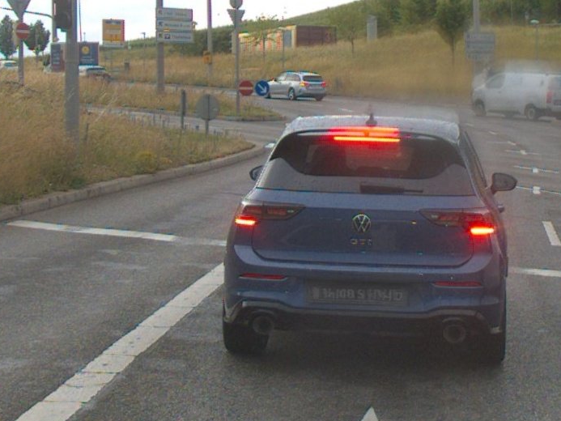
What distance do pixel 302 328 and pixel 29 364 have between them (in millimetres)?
1618

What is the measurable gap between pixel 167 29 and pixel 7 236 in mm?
47609

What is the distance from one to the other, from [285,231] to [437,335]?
1.10 metres

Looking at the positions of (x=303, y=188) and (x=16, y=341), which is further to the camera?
(x=16, y=341)

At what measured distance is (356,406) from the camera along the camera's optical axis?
7426 mm

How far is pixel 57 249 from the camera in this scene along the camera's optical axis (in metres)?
13.3

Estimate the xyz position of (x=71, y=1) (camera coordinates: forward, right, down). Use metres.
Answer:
(20.64, -3.28, -3.14)

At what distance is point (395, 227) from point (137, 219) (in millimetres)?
9095

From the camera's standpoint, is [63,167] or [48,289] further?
[63,167]

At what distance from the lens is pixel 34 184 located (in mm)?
17938

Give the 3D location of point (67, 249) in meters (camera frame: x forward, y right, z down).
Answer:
(13.44, -2.14, 0.37)

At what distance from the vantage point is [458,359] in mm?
7418

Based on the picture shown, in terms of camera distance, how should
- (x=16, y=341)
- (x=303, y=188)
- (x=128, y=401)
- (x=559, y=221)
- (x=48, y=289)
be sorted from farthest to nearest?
(x=559, y=221)
(x=48, y=289)
(x=16, y=341)
(x=303, y=188)
(x=128, y=401)

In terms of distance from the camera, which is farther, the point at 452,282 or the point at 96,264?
the point at 96,264

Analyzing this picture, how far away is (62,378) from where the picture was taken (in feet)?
24.4

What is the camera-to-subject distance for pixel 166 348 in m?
8.37

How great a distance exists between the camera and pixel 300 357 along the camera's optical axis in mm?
7603

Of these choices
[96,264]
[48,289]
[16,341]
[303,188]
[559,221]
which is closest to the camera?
[303,188]

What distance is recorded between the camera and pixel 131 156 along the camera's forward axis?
22829mm

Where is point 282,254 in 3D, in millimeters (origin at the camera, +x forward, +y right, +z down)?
(7642, 11, 241)

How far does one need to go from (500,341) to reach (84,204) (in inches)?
436

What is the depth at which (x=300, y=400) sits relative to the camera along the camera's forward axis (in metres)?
7.50

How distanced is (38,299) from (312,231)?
3.45 meters
